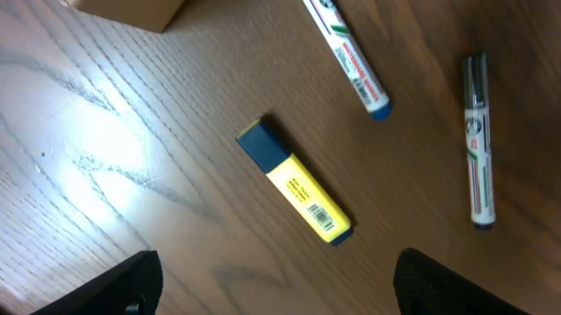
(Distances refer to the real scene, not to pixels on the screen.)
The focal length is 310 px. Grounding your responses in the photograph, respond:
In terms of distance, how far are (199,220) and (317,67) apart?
148 mm

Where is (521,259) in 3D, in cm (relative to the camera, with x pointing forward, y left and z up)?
(27.0, -21.2, -9.0)

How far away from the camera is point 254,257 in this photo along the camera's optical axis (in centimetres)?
25.6

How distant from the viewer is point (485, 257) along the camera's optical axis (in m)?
0.268

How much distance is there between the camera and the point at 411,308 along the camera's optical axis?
8.4cm

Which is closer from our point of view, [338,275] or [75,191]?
[75,191]

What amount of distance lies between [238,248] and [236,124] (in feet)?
0.339

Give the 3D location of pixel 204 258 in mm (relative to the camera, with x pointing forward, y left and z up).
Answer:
(254, 63, -84)

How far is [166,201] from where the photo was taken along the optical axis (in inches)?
9.37

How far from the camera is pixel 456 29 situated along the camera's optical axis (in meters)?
0.212

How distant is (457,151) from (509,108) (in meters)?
0.048

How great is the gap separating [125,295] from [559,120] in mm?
304

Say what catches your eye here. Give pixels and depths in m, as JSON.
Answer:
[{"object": "dark-capped white marker", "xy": [478, 141], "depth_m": 0.222}, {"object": "yellow highlighter", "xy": [295, 195], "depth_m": 0.224}, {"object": "blue-tipped white marker", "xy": [344, 52], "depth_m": 0.200}]

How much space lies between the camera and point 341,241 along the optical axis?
0.244 metres

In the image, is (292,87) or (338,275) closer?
(292,87)

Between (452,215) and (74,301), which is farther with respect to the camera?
(452,215)

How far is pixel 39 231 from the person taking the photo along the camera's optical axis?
240 millimetres

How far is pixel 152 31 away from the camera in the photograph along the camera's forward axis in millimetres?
191
